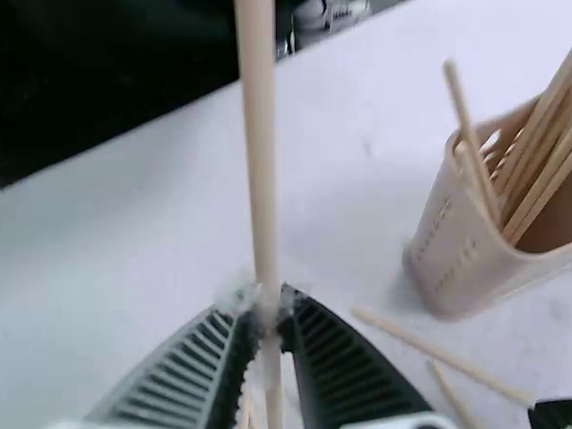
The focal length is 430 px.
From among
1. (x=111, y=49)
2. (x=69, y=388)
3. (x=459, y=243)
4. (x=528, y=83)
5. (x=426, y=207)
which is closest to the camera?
(x=459, y=243)

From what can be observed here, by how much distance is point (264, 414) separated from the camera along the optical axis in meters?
0.32

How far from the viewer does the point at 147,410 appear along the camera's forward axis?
0.08 meters

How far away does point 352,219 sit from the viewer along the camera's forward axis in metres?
0.39

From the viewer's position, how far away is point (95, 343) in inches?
14.58

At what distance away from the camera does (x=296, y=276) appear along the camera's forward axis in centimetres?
37.1

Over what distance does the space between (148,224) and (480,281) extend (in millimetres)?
297

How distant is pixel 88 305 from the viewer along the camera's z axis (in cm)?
38.6

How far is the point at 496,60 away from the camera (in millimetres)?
433

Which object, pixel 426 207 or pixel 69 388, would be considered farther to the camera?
pixel 69 388

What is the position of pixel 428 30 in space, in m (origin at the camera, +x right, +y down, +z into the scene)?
(0.153, -0.197, 0.460)

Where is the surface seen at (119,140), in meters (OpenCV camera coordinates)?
(-0.178, -0.079, 0.461)

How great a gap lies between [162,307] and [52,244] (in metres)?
0.14

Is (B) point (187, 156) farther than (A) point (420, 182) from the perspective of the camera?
Yes

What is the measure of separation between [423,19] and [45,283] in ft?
1.54

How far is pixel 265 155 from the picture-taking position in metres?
0.11

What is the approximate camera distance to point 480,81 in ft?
1.40

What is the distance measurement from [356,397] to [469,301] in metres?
0.24

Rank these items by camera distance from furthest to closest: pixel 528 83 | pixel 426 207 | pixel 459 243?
1. pixel 528 83
2. pixel 426 207
3. pixel 459 243

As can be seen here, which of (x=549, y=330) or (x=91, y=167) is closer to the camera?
(x=549, y=330)

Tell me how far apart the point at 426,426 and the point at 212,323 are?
0.06m

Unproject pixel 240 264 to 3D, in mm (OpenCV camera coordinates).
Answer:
(-41, 45, 383)

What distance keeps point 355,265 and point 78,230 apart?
27.0 cm
